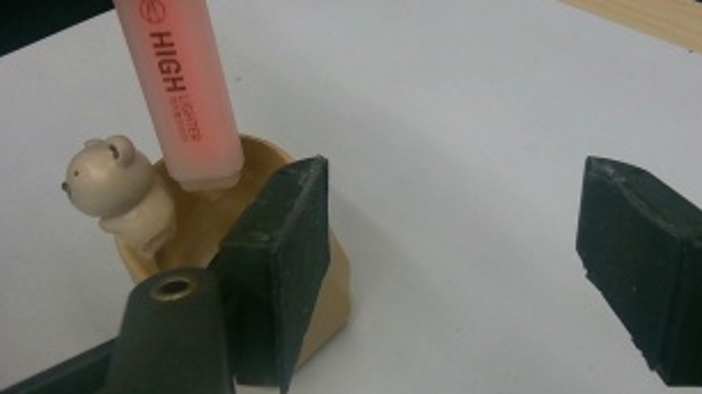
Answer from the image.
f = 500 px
Would it be wrong to say the bear is in the right half of the picture?
yes
If the hand sits mid-frame, which side of it, left or right, has more room to spare because of the bear?
right
